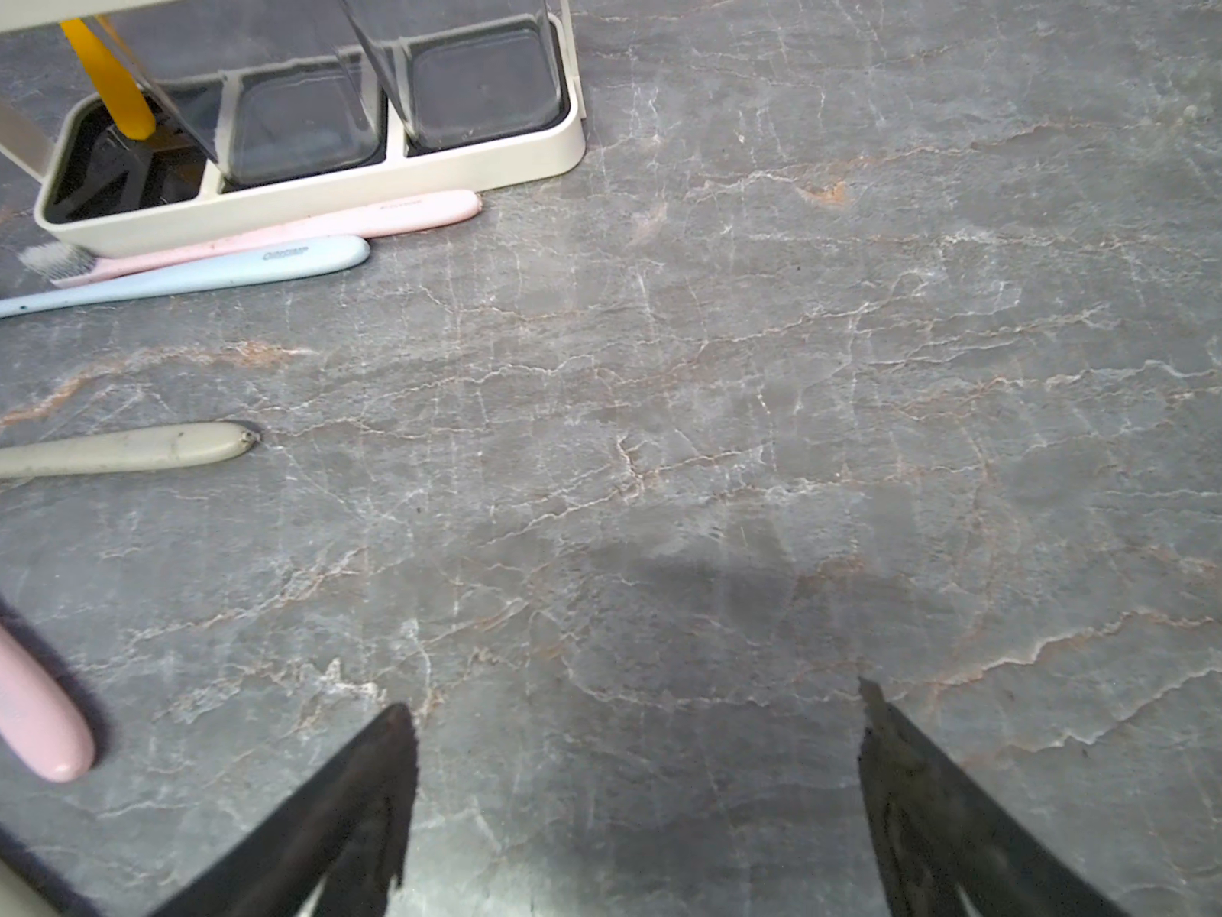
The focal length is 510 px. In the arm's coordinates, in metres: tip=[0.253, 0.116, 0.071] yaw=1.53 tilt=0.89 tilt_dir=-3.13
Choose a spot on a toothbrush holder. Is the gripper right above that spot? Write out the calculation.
Toothbrush holder: pixel (311, 199)
Spot straight below the gripper: (649, 724)
Offset right in the picture: about -0.141 m
Offset up in the picture: about 0.182 m
Picture right, in the arm's axes = (cos(yaw), sin(yaw)) = (cos(1.53), sin(1.53)) = (0.041, 0.999)
Picture up, in the arm's axes = (-sin(yaw), cos(yaw)) = (-0.999, 0.041)
Move = offset right * picture right + offset up * picture up = -0.141 * (0.041, 0.999) + 0.182 * (-0.999, 0.041) = (-0.188, -0.133) m
New position = tip + move = (0.253, 0.116) + (-0.188, -0.133) = (0.065, -0.017) m
Distance to move = sqrt((-0.188)^2 + (-0.133)^2) = 0.230 m
Lined up (within 0.02 m)? 0.230 >= 0.02, so no
